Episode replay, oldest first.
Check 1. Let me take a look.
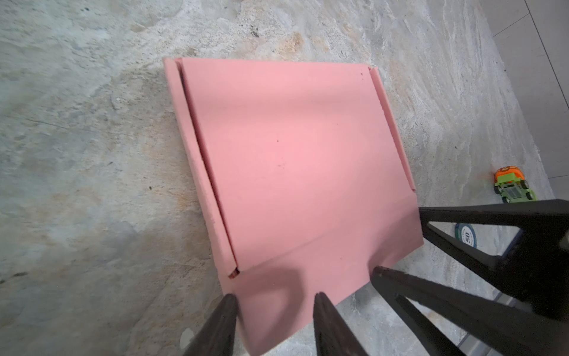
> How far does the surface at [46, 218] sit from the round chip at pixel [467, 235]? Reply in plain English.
About 38.9cm, straight-line.
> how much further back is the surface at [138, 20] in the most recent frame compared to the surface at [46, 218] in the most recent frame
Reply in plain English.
About 3.7cm further away.
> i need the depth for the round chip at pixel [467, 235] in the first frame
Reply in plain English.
Close to 24.9cm.
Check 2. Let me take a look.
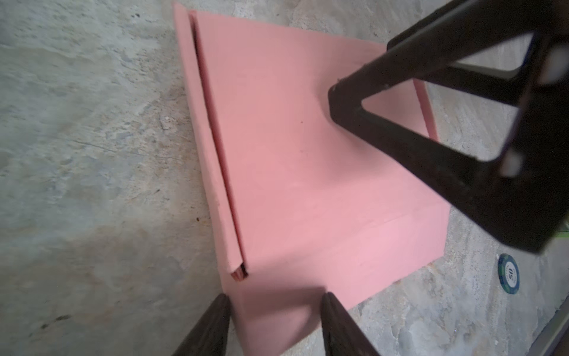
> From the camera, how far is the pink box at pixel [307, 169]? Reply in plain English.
I'd say 9.2cm.
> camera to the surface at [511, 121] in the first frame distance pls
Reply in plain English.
Roughly 39.0cm.
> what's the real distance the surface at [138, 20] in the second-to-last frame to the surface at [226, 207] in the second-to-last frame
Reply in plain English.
It comes to 14.3cm.
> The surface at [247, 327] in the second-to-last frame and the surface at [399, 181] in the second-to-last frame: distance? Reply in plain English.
Looks like 14.2cm.
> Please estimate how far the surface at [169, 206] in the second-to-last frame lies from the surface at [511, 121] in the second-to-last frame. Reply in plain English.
Around 60.8cm.
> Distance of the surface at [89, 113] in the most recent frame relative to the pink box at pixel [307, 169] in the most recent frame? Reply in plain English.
roughly 11.0cm
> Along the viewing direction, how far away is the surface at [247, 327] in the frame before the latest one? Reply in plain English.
Estimated at 9.1cm.
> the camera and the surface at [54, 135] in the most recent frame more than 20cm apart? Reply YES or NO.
NO
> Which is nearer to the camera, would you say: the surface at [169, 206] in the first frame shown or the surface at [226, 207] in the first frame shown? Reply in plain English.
The surface at [226, 207] in the first frame shown.
